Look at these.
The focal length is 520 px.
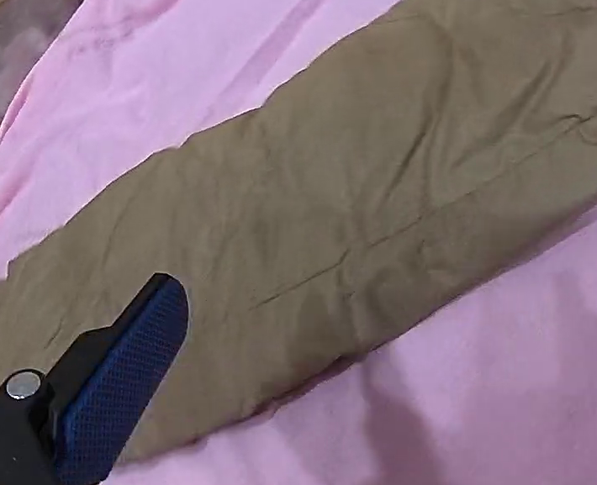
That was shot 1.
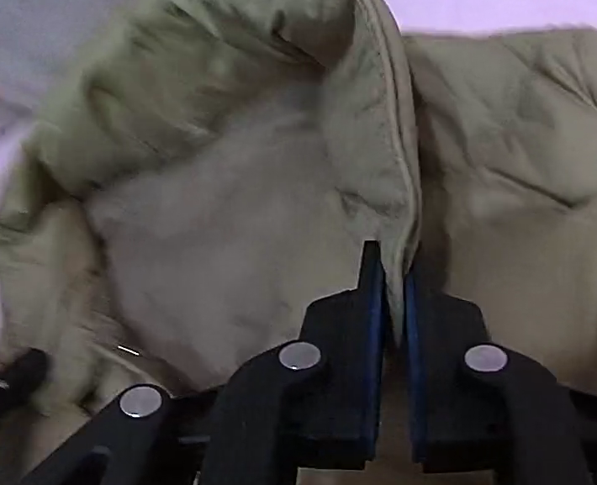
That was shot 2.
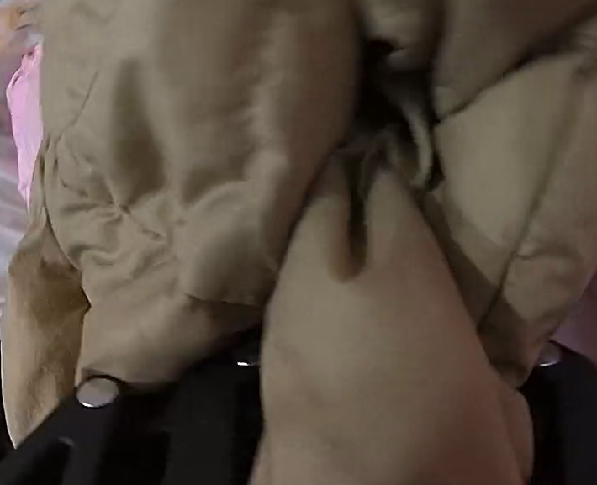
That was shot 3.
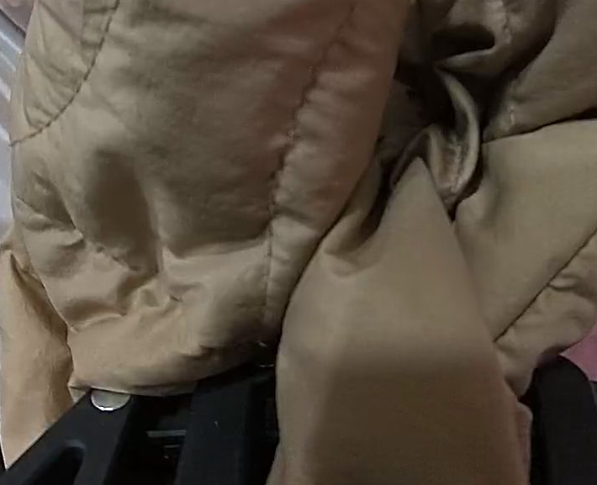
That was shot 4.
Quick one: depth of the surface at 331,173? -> Looks like 71 millimetres.
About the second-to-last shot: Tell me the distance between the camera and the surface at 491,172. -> I'd say 70 millimetres.
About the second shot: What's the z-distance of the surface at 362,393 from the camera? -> Close to 81 millimetres.
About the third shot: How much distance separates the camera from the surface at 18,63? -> About 907 millimetres.
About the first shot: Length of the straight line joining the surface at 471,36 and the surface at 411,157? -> Roughly 49 millimetres in a straight line.
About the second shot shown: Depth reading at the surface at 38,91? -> Maybe 462 millimetres.
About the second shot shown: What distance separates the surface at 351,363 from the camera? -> It's roughly 87 millimetres from the lens.
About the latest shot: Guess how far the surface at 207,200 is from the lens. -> Roughly 73 millimetres.
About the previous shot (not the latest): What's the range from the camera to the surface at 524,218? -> 68 millimetres, roughly.
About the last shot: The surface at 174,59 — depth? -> 62 millimetres, roughly.
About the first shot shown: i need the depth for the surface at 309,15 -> 276 millimetres, roughly.
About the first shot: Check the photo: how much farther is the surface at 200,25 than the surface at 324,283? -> That's about 186 millimetres.
